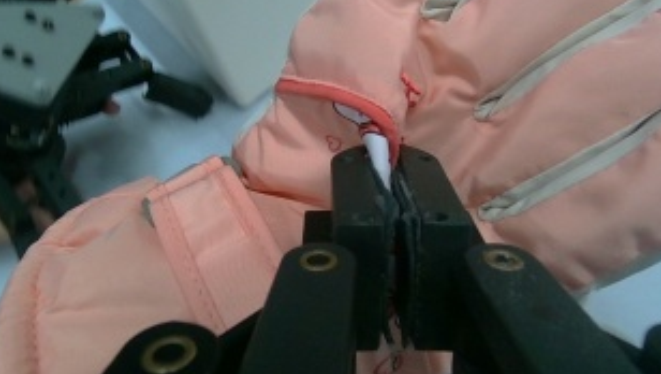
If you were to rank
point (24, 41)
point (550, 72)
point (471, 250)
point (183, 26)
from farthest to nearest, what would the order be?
point (183, 26) > point (24, 41) > point (550, 72) > point (471, 250)

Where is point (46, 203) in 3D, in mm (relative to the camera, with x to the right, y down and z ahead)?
(-140, 8, 233)

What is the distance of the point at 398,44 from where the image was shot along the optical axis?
107 mm

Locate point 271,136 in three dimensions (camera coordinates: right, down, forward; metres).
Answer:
(-0.017, -0.014, 0.132)

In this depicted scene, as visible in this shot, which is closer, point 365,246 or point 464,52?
point 365,246

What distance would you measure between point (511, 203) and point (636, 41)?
41 mm

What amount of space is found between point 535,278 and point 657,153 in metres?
0.048

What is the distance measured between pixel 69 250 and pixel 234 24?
0.580 ft

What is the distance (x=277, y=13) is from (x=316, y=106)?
0.585 feet

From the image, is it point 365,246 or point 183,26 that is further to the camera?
point 183,26

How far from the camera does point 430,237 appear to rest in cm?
7.7

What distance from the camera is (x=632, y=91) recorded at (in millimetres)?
91

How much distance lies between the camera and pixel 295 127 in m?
0.128

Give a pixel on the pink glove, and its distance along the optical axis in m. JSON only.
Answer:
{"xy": [531, 72], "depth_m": 0.103}

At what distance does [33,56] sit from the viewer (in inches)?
8.13

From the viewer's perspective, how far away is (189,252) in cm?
11.4

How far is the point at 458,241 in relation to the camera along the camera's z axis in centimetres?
7.7

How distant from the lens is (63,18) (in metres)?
0.220
